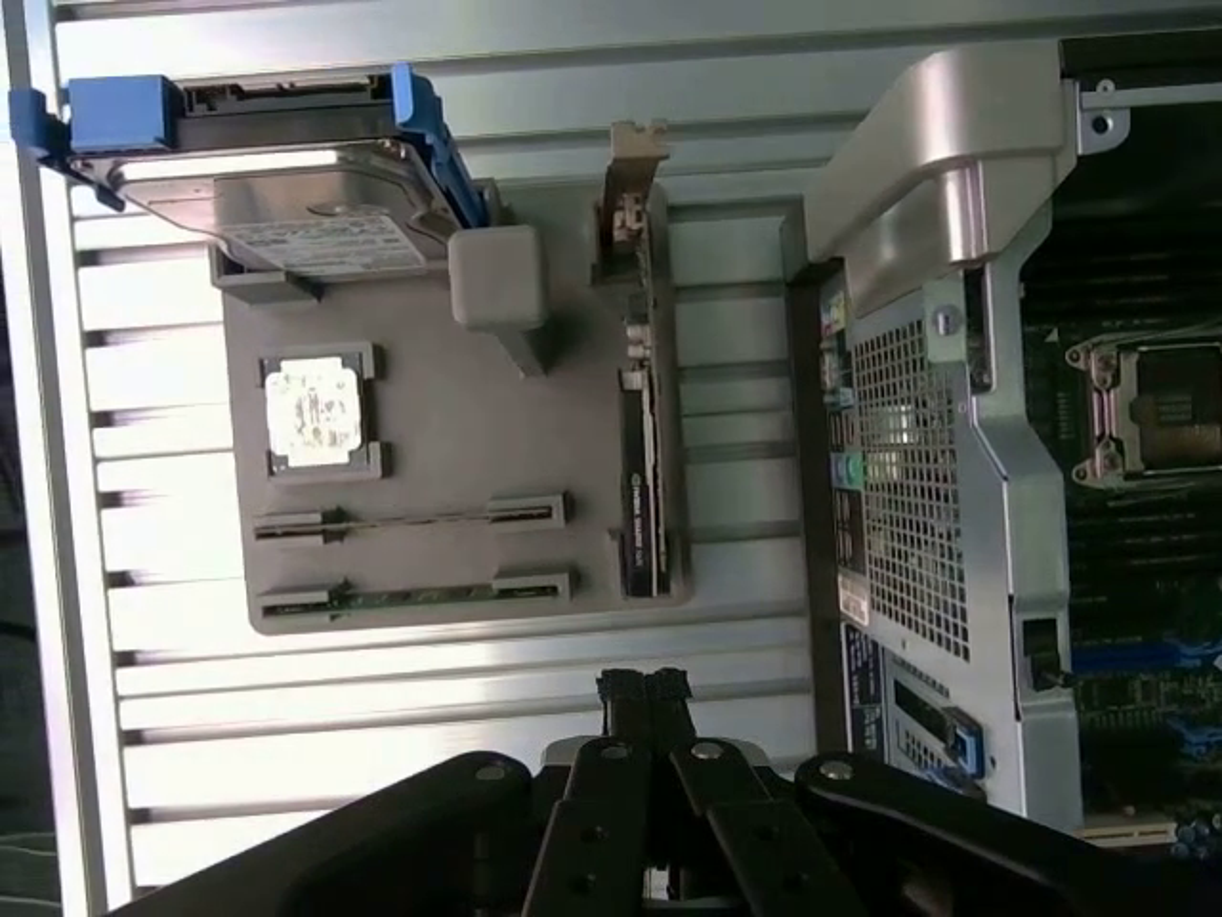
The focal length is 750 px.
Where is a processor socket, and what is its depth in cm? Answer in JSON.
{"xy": [1156, 390], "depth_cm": 35.4}
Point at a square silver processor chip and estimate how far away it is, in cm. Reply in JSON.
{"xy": [312, 392], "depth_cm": 34.8}
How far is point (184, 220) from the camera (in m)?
0.26
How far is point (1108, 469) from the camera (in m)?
0.35
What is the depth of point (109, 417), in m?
0.37
